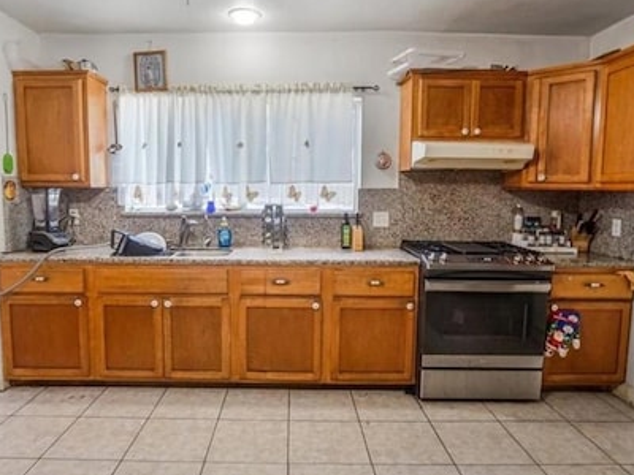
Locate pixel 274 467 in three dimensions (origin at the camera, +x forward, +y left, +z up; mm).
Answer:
(2138, 208, -1109)

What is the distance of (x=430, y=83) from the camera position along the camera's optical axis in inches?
118

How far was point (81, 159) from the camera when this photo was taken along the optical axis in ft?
9.61

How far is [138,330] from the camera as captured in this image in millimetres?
2829

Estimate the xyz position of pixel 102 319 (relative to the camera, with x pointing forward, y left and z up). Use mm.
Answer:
(2809, 1407, -531)

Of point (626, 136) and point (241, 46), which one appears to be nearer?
point (626, 136)

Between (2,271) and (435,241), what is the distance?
9.85ft

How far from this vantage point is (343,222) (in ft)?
11.0

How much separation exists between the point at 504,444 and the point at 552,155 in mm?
1823

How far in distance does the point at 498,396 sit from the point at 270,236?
72.7 inches

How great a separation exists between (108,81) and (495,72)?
2760 mm

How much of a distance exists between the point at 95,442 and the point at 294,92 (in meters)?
2.54

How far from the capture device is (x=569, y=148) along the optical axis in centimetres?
292

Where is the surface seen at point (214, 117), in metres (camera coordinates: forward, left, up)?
(3.22, 0.77, 0.89)

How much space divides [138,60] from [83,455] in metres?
2.61

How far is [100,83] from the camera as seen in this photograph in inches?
121

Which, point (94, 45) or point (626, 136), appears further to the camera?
point (94, 45)

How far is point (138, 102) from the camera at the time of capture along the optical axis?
321 cm

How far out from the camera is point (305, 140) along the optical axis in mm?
3250

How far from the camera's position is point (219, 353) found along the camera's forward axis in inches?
113
